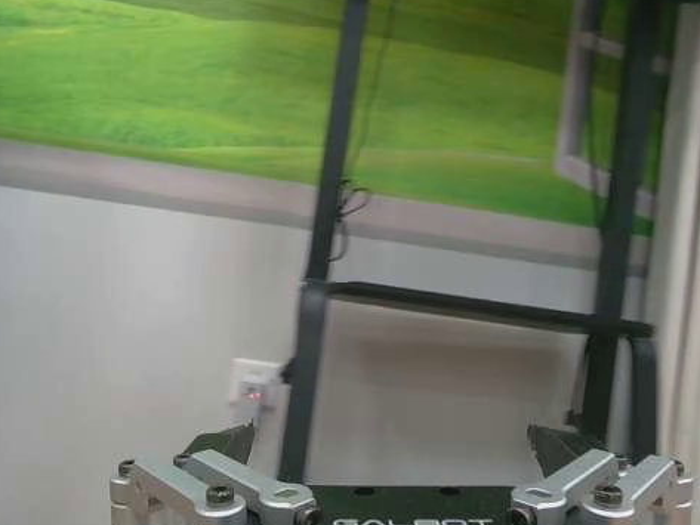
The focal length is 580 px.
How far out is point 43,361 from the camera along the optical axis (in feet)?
3.50

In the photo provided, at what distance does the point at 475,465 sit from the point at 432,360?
0.726ft

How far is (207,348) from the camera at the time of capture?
42.68 inches

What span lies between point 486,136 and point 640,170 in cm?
28.8

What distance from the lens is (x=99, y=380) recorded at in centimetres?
106.9

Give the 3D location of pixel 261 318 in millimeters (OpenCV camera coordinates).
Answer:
(-167, 108, 1094)

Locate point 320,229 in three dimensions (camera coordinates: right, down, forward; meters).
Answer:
(-0.049, -0.052, 0.967)

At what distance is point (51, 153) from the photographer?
1.10 m

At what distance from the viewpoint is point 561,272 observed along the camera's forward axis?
3.717ft

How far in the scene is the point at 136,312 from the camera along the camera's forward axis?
1083 millimetres

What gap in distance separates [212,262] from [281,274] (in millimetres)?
132

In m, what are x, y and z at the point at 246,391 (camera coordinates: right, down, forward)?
(-0.189, 0.237, 1.052)

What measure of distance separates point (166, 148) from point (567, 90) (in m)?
0.79

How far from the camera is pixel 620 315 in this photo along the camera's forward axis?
999 mm

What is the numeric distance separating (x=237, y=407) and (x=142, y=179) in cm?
46.0

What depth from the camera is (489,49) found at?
3.806ft

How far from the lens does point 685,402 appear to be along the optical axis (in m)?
0.97

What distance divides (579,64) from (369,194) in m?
0.50
